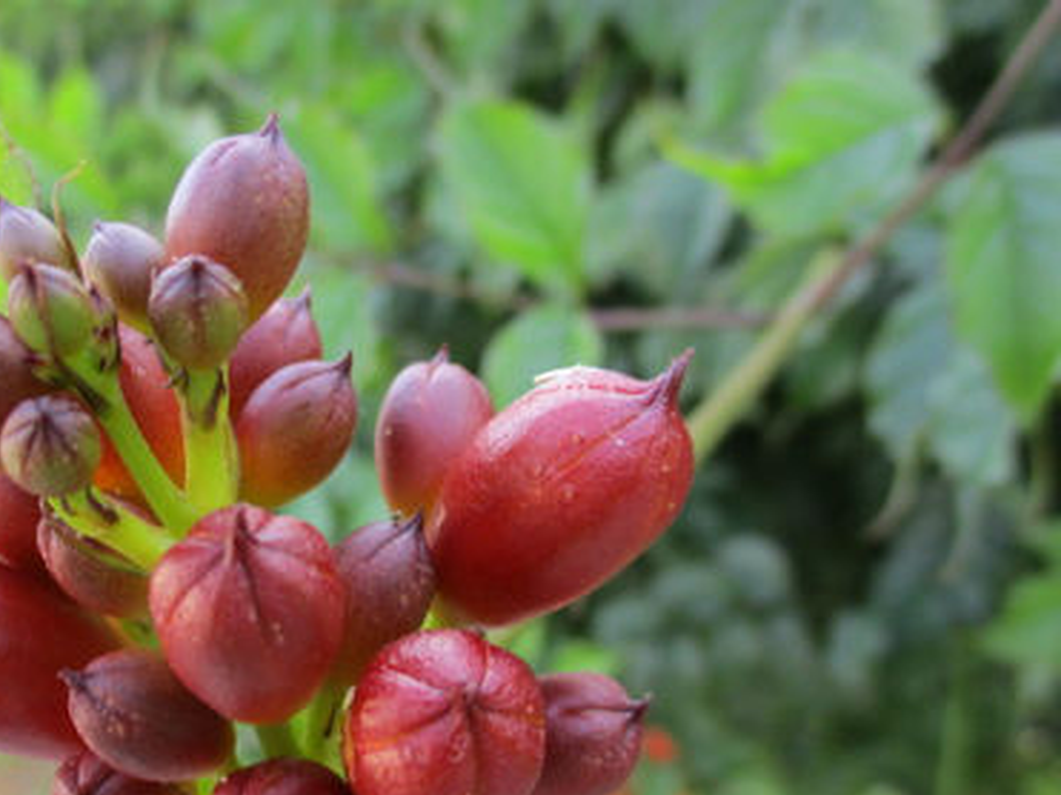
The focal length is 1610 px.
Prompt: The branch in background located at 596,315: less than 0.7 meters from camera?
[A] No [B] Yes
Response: B

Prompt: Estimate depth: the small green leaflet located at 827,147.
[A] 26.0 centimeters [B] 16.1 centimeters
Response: A

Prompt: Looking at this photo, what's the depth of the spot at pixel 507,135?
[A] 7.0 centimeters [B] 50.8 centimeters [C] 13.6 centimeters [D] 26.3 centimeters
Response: D

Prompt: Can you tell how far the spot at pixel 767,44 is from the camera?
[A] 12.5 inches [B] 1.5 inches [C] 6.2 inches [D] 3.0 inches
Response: A

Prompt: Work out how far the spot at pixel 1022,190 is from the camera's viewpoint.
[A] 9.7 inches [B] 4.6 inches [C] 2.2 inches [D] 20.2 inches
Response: A

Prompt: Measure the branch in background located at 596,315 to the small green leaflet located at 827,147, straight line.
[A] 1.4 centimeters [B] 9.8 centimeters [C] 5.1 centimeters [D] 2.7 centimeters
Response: C

